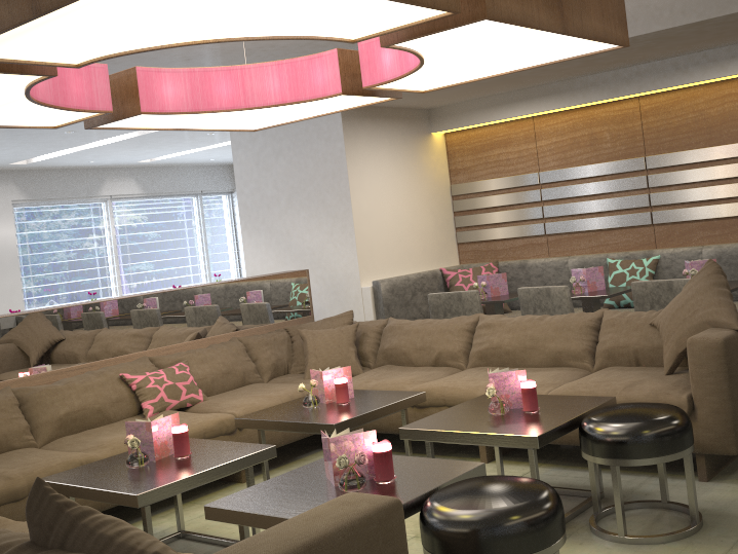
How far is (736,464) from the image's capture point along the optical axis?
404cm

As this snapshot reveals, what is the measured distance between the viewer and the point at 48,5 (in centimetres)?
239

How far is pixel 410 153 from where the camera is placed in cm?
732

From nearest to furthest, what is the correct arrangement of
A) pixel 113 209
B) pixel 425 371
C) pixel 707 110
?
pixel 425 371, pixel 707 110, pixel 113 209

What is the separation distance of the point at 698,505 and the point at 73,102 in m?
3.11

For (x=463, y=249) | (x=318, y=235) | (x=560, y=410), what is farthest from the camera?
(x=463, y=249)

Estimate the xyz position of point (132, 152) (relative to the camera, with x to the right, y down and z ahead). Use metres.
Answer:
(-2.87, -1.52, 11.18)

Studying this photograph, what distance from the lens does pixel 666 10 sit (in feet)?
16.5

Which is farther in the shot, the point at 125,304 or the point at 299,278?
the point at 299,278

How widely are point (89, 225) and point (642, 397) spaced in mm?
10101

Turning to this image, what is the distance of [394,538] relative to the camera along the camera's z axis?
80.4 inches

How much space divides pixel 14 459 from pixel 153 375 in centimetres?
92

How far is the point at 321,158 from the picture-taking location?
691 centimetres

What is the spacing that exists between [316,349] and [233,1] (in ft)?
10.5

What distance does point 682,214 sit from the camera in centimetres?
640

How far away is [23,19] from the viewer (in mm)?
2471

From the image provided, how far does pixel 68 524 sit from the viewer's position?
1.95 m

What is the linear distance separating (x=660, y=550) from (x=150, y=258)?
11058mm

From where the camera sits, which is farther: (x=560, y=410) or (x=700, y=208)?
(x=700, y=208)

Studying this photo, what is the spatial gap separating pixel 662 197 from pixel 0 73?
4.78 metres

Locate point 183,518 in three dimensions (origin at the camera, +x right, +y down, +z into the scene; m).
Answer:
(-0.80, 1.04, 4.07)

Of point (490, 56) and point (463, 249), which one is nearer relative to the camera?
point (490, 56)

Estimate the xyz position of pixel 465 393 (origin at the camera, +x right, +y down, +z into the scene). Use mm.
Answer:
(485, 580, 4571)
